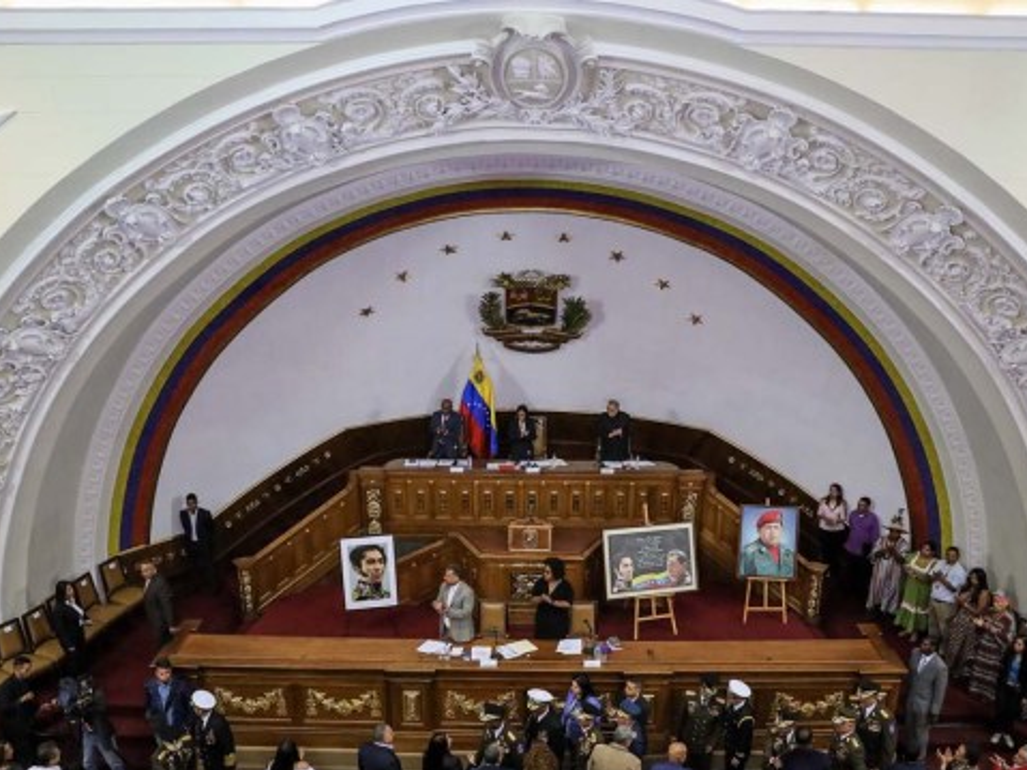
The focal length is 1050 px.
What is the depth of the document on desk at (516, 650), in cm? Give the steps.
Edges: (497, 654), (536, 645)
Actual span: about 34.9 cm
Span in pixels = sqrt((536 - 497)^2 + (654 - 645)^2) = 40 px
Depth = focal length * actual span / span in pixels = 1050 * 34.9 / 40 = 916.1 cm
